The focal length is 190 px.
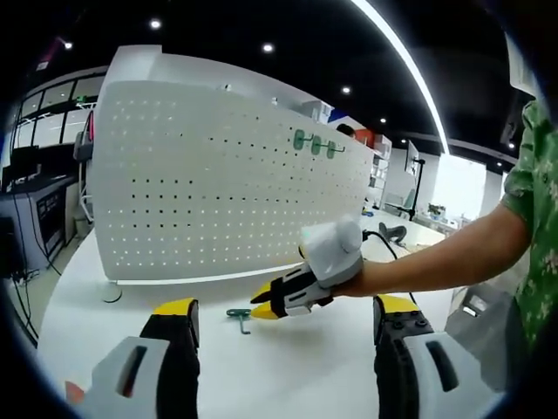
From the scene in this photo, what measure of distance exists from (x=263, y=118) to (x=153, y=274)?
1.215 ft

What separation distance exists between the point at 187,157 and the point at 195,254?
0.18 meters

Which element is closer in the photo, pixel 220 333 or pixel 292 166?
pixel 220 333

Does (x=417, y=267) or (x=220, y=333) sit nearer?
(x=417, y=267)

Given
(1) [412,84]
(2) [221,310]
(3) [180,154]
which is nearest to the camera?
(3) [180,154]

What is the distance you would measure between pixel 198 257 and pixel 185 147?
204 millimetres

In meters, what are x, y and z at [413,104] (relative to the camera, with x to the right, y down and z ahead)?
(2.644, -2.222, 2.543)

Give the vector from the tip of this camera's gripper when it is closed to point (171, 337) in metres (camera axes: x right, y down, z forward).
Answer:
(-0.047, 0.004, -0.068)

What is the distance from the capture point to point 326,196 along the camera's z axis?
46.8cm

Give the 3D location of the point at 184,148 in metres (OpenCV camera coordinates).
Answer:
(-0.162, -0.106, 0.257)

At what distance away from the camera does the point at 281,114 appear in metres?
0.33

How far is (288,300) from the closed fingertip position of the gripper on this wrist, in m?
0.13

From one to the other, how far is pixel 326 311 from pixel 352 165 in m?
0.39

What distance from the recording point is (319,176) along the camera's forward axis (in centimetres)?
43.5

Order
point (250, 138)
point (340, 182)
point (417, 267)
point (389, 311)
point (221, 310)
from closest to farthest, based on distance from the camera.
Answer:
point (389, 311)
point (417, 267)
point (221, 310)
point (250, 138)
point (340, 182)

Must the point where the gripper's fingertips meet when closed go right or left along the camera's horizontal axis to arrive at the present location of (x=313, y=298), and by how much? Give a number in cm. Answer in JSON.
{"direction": "right", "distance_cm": 4.1}

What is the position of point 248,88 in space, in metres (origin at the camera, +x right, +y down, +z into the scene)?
(-0.552, -1.998, 2.420)

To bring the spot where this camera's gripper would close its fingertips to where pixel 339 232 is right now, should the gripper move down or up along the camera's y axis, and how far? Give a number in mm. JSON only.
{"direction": "up", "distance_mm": 30}

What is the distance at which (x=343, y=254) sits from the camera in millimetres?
199

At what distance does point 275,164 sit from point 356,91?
3651mm

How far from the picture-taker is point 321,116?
107.17 inches

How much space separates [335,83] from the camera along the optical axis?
270.6 centimetres

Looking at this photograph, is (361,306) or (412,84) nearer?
(361,306)

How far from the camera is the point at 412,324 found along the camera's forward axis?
63 mm

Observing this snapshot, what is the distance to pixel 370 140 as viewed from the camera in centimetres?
445.0

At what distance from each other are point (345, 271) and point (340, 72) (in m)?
3.41

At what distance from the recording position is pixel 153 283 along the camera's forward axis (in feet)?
0.93
